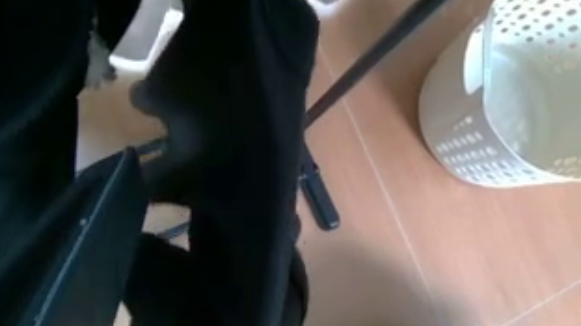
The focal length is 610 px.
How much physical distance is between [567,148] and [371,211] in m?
0.449

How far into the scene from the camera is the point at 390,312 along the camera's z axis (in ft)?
4.050

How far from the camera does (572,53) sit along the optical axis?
48.60 inches

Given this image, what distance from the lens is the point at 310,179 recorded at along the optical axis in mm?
1217

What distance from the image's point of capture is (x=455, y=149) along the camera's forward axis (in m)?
1.154

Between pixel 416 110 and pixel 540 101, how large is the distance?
289 mm

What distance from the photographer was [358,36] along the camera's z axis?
131.9 centimetres

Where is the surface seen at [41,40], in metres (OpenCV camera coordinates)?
(-0.080, -0.039, 0.200)

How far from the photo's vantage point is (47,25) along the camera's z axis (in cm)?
20.1

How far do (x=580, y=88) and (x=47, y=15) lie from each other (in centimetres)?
127.6

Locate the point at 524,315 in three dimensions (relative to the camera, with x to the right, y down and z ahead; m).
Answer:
(0.526, 0.344, 1.305)

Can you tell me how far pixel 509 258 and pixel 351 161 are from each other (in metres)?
0.430

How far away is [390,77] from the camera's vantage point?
51.72 inches

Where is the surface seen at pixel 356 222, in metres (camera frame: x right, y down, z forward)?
(0.139, 0.125, 1.251)

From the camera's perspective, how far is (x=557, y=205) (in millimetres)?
1371

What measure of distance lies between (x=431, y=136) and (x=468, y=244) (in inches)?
10.32

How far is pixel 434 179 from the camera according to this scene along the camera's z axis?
1307 mm

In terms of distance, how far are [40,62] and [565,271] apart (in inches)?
54.51
